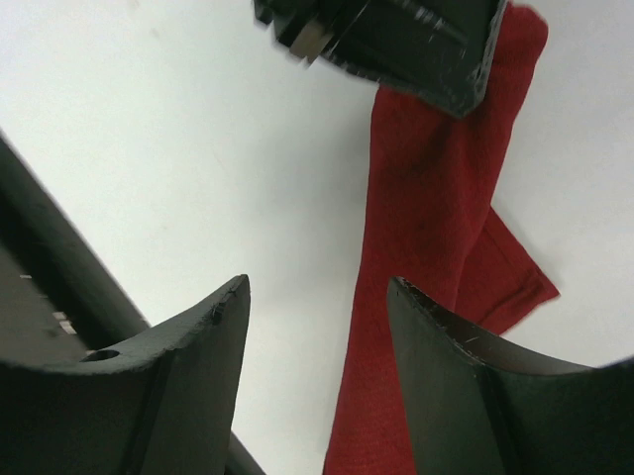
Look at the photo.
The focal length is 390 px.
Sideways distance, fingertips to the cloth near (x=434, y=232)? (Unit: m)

right: 0.057

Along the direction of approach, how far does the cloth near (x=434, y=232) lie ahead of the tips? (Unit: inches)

1.7

